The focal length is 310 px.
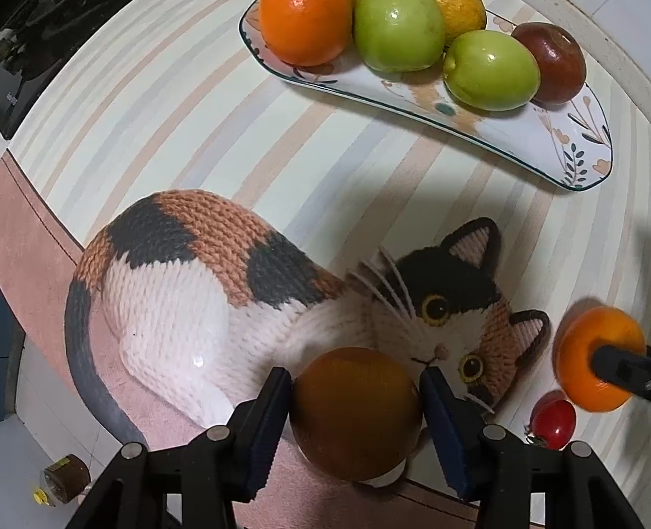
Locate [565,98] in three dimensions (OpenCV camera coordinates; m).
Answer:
(0.162, -0.124, 0.143)

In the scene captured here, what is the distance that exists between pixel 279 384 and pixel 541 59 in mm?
234

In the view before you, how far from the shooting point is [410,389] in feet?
0.341

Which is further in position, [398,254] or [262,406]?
[398,254]

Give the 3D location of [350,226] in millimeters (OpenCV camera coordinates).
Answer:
(13, -20, 157)

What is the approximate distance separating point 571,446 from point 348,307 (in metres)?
0.116

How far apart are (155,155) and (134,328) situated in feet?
0.340

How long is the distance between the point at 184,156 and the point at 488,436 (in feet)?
0.643

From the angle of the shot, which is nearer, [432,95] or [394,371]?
[394,371]

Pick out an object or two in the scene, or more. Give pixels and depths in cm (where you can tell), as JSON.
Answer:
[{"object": "red apple", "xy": [550, 62]}, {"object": "brown-orange fruit", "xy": [358, 411], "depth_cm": 9.4}]

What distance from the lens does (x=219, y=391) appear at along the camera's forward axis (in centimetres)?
14.3

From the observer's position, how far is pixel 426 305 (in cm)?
15.2

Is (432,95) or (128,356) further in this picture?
(432,95)

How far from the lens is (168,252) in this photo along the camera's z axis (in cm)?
15.4

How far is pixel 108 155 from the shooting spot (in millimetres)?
163

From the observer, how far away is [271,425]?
87 millimetres

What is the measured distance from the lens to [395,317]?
151 millimetres

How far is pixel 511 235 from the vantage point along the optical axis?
159mm
